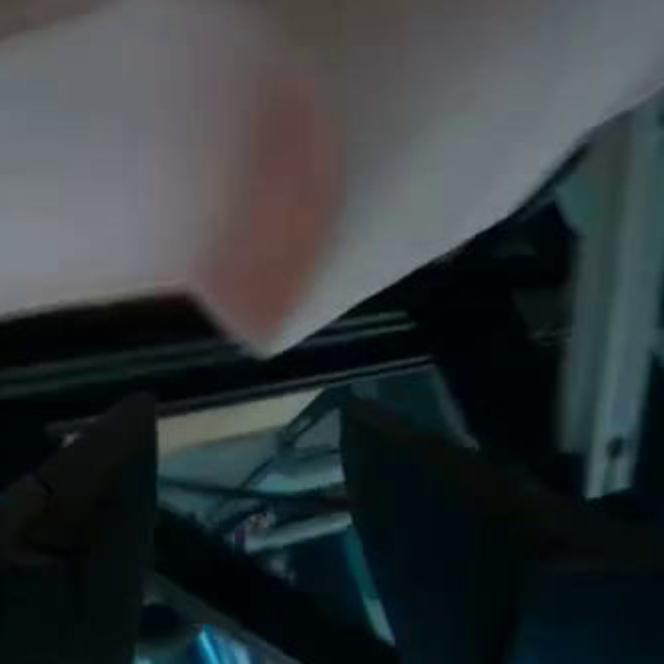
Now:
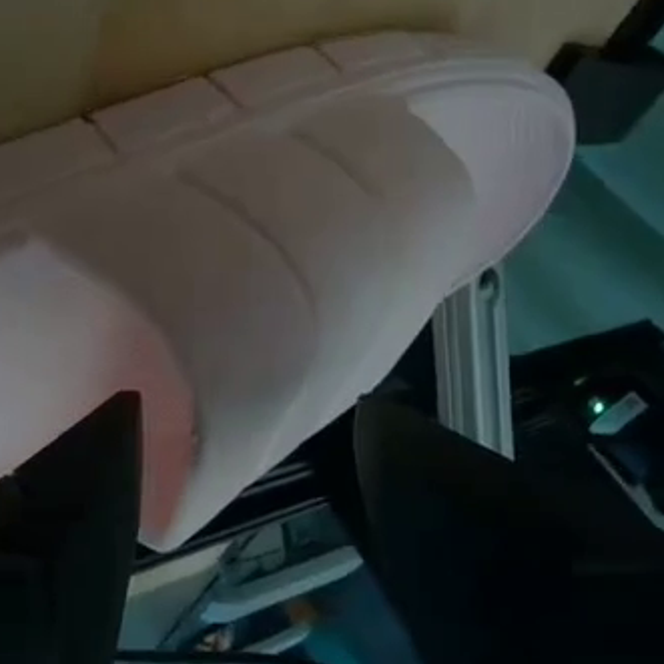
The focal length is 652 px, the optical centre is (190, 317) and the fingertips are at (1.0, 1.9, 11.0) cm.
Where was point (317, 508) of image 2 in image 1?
[413, 372]
